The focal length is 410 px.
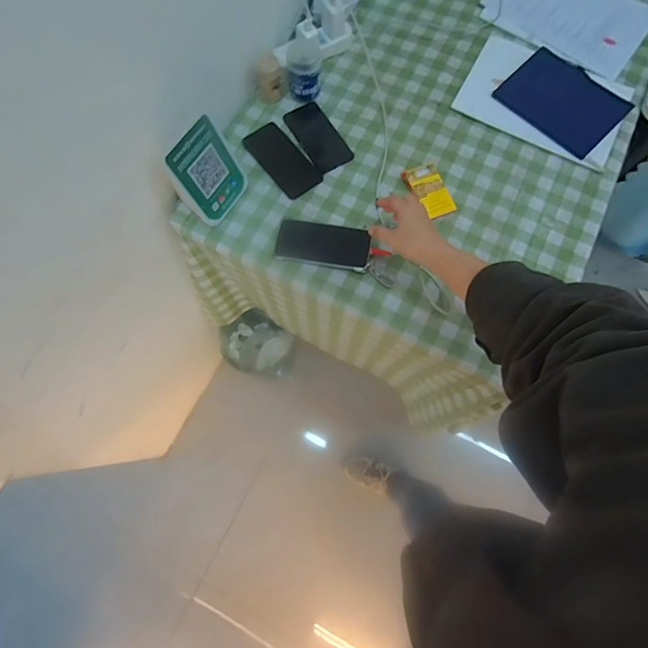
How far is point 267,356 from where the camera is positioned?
3.705ft

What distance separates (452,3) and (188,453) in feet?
4.741

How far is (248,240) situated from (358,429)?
107.4 centimetres

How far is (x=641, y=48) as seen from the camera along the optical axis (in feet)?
2.663

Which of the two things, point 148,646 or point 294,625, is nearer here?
point 148,646

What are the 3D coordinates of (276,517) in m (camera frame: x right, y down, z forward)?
(-0.170, 0.678, 1.436)

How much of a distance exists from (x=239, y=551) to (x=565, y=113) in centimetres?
146.2

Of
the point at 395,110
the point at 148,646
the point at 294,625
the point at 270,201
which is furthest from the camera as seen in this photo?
the point at 294,625

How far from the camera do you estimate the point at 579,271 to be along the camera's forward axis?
0.684 meters

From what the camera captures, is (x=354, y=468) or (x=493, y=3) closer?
(x=493, y=3)

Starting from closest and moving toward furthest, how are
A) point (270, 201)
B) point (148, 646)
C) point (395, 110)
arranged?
point (270, 201) < point (395, 110) < point (148, 646)

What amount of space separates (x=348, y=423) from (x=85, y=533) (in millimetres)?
914

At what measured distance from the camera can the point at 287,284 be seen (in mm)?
692

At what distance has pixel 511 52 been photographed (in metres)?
0.788

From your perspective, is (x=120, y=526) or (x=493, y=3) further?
(x=120, y=526)

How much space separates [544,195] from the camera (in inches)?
28.30

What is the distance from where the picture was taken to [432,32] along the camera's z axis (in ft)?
2.688

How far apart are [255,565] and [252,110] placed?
132.8cm

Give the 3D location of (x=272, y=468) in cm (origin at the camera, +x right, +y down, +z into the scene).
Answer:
(-19.3, 53.2, 150.6)

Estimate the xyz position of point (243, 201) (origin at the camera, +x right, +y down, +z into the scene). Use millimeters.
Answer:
(-143, -215, 708)

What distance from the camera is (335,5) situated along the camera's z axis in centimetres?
75.3

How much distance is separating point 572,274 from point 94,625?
4.856 feet

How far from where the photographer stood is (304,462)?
1547 millimetres
